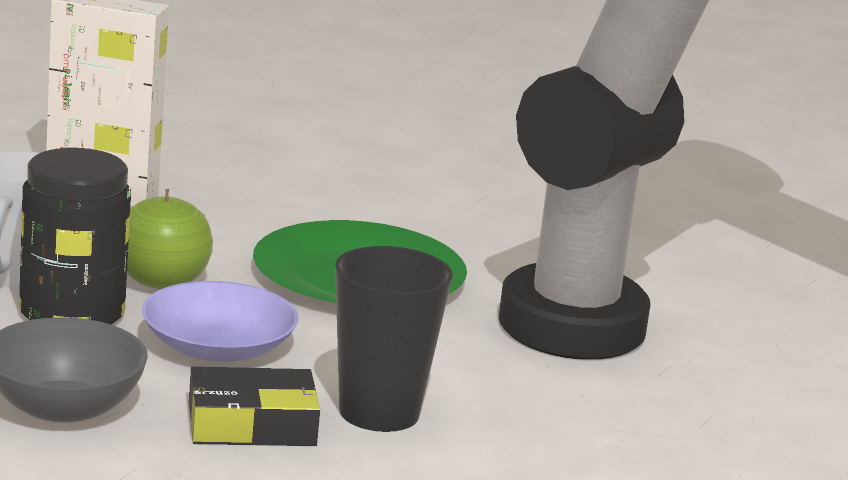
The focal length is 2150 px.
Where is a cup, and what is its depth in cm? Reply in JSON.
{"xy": [387, 333], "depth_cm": 148.3}
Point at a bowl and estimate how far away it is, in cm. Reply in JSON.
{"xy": [219, 319], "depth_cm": 165.5}
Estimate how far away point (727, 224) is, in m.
1.963
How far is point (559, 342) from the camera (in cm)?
165.8
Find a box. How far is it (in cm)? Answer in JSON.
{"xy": [253, 406], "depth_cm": 147.4}
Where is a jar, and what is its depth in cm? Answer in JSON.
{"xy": [75, 236], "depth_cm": 158.2}
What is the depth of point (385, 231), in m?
1.833
